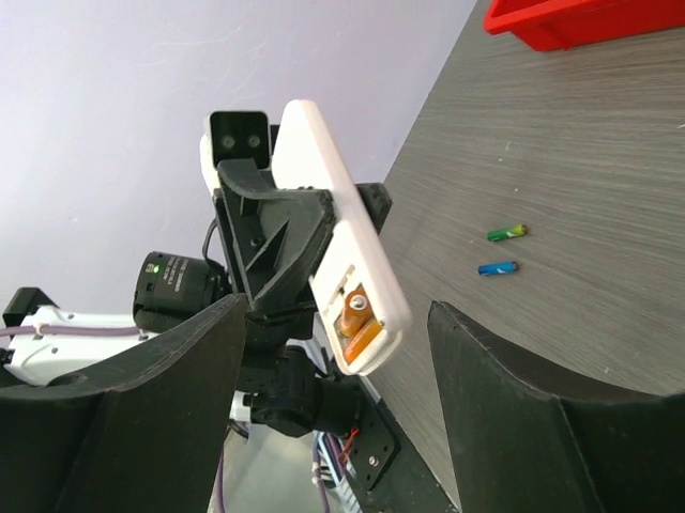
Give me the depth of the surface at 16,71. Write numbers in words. fifty-five centimetres
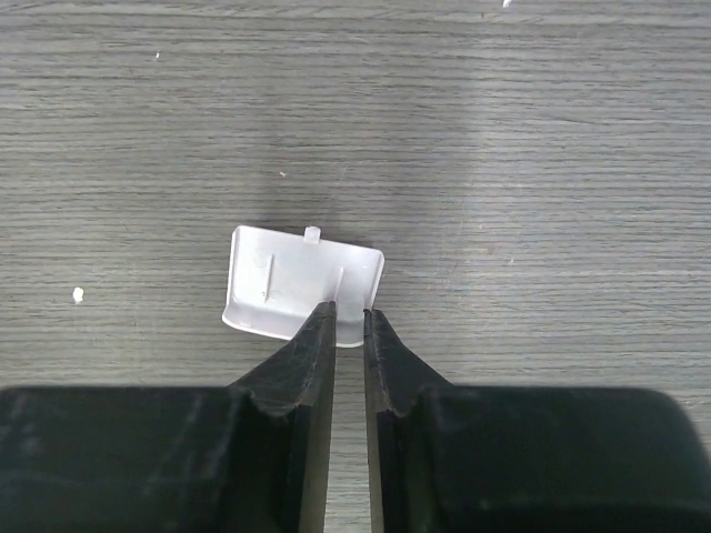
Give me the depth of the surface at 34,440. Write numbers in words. three centimetres
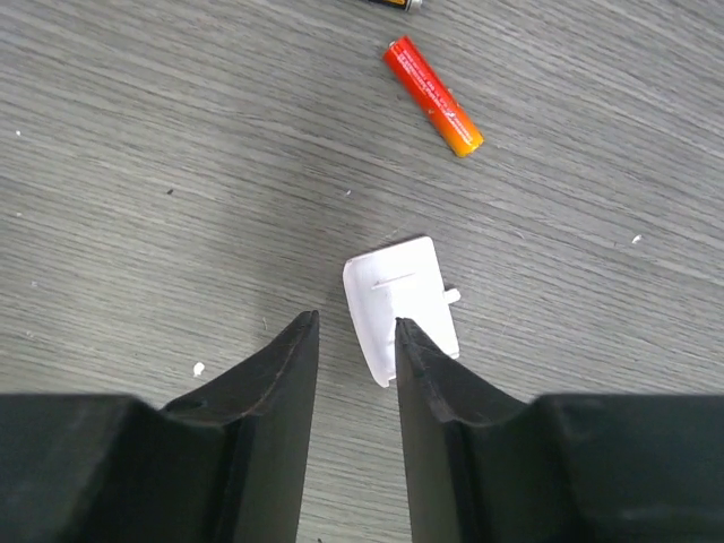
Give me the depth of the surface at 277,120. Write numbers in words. fifteen centimetres
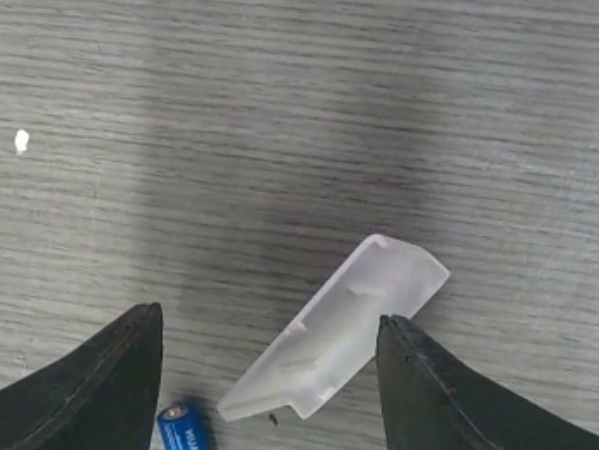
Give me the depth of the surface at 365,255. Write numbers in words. fifteen centimetres
